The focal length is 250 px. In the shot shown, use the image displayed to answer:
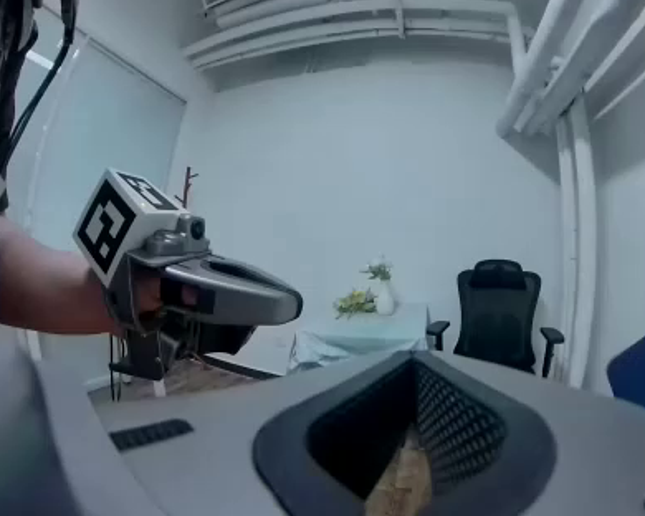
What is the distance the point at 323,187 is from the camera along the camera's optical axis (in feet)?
6.348

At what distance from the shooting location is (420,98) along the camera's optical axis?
1601mm

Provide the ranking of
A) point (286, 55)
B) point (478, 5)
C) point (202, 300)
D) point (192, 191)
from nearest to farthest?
1. point (202, 300)
2. point (478, 5)
3. point (286, 55)
4. point (192, 191)

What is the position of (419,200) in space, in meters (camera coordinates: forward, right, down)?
(1.623, 0.662, -0.402)

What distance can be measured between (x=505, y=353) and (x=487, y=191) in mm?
1097

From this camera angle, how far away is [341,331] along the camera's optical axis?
4.031 ft

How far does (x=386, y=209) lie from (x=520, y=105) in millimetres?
1130

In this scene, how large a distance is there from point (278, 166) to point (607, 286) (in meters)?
2.502

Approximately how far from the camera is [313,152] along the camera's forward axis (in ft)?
6.485

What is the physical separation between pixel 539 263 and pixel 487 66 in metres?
1.653

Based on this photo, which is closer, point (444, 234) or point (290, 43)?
point (444, 234)

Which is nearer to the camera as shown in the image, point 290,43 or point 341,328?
point 341,328

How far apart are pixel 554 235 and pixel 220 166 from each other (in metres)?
2.934

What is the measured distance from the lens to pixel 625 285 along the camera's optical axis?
0.623 metres

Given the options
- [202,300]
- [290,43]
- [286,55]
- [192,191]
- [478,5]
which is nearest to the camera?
[202,300]

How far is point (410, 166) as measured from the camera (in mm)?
1644

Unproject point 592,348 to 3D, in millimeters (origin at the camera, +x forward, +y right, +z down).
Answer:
(867, 1504, 605)

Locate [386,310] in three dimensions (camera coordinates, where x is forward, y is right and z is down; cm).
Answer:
(142.1, 35.8, 31.0)

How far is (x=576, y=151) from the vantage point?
764 mm

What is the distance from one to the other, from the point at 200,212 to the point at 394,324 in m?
2.155

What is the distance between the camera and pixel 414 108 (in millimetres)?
1626

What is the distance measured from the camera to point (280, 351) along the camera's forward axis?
84.83 inches

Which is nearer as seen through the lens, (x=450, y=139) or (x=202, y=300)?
(x=202, y=300)
